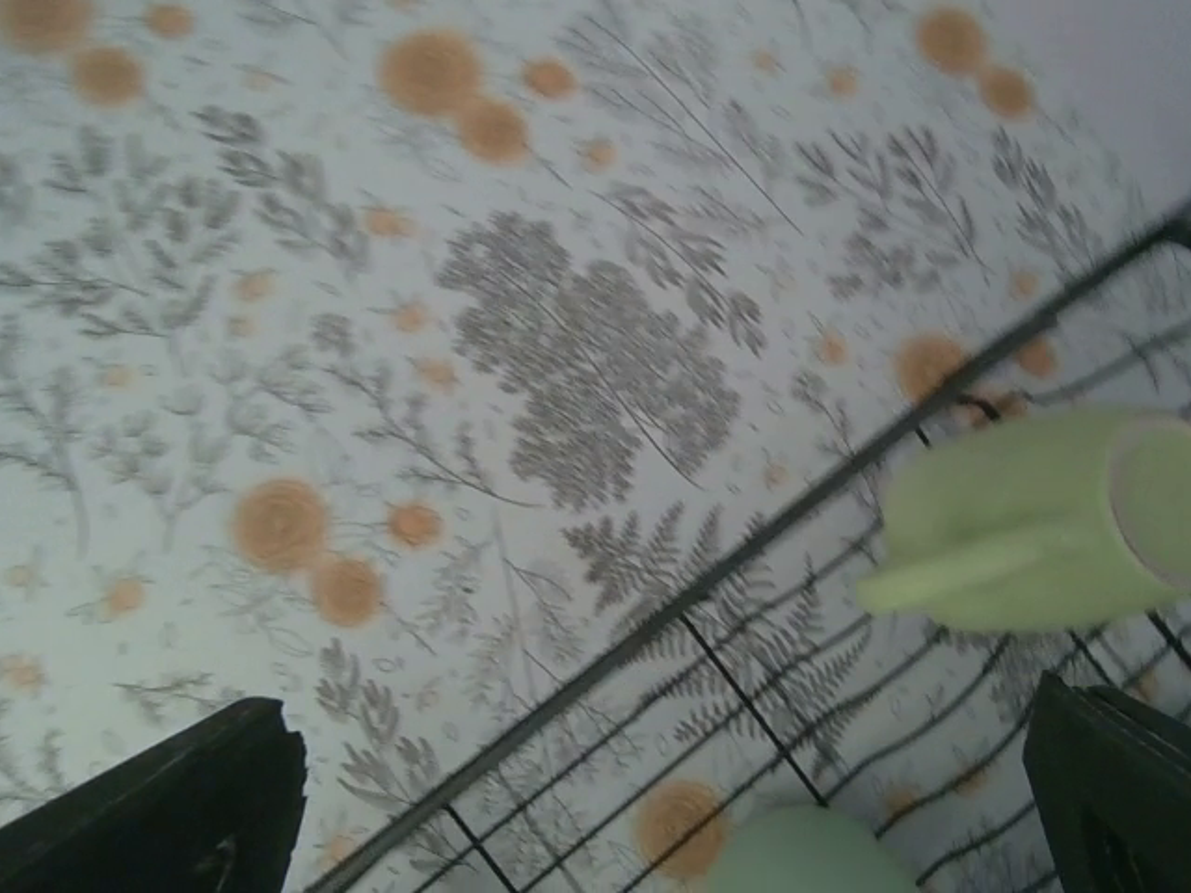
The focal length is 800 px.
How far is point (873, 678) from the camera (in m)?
0.361
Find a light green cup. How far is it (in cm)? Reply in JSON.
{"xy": [1059, 521], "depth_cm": 24.8}
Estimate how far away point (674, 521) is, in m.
0.360
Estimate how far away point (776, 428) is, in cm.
37.2
